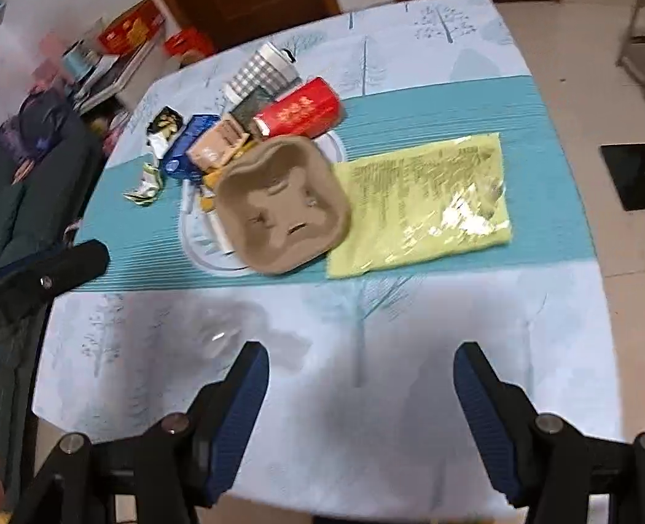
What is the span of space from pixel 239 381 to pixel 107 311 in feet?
1.27

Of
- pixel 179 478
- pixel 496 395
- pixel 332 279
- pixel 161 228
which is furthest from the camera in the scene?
pixel 161 228

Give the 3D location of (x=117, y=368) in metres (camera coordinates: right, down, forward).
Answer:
(-0.225, 0.115, 0.355)

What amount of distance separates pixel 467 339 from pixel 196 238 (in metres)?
0.29

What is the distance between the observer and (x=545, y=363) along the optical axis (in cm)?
21.5

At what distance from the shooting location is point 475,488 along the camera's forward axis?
19.6 cm

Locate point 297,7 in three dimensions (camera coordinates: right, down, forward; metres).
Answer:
(-0.187, -1.483, 1.843)

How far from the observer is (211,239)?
1.253 ft

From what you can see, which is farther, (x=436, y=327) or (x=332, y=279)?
(x=332, y=279)

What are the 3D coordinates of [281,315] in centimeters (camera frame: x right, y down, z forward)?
(-3.4, 4.4, 30.9)

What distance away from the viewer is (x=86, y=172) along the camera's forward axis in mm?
1635

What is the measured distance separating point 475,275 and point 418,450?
0.437ft

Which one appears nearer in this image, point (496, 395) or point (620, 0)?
point (496, 395)

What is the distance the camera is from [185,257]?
385mm

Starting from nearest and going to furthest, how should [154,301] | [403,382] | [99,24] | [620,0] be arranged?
[403,382], [154,301], [620,0], [99,24]

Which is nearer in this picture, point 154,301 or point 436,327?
point 436,327

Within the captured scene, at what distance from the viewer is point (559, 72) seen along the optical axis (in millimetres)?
1147

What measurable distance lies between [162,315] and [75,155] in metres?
1.73

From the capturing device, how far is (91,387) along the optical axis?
358 millimetres

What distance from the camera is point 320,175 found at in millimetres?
289

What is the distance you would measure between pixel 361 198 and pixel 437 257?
82 mm

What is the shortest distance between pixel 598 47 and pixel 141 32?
7.516ft

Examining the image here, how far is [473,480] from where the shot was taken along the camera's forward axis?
0.20m
